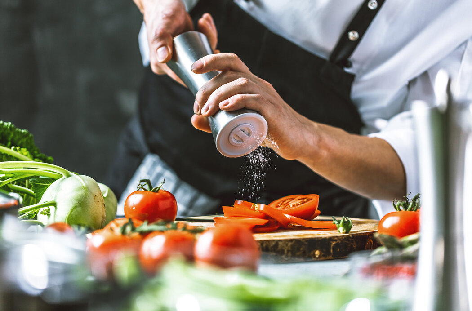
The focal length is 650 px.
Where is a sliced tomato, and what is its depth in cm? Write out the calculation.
Location: (312, 223)
Edges: (285, 215), (337, 227)
Span in pixels = √((337 − 285)² + (227 − 215)²) = 53 px
Actual span ≈ 5.9 cm
Depth = focal length × actual span / span in pixels = 650 × 5.9 / 53 = 72.4 cm
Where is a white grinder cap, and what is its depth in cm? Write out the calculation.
Location: (242, 135)
Edges: (218, 150), (264, 119)
Span in pixels = √((264 − 218)² + (150 − 119)²) = 55 px
Actual span ≈ 5.8 cm
Depth = focal length × actual span / span in pixels = 650 × 5.8 / 55 = 68.5 cm
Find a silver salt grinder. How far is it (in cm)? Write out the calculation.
Location: (223, 122)
Edges: (176, 36), (250, 152)
Span in pixels = √((250 − 176)² + (152 − 36)²) = 138 px
Actual span ≈ 14.4 cm
Depth = focal length × actual span / span in pixels = 650 × 14.4 / 138 = 67.8 cm
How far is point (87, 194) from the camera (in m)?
0.642
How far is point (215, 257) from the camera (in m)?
0.437
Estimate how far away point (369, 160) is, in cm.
88.0
